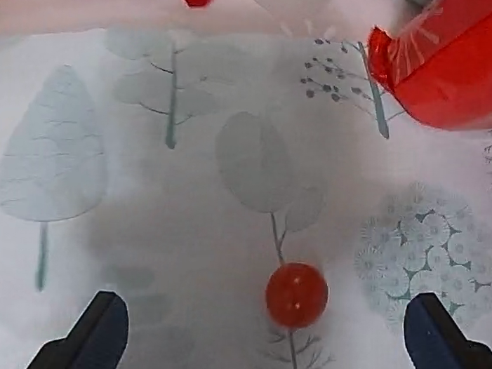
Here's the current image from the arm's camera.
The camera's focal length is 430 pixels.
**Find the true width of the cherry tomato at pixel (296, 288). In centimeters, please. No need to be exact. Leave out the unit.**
3

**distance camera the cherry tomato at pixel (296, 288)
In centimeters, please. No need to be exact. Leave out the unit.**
17

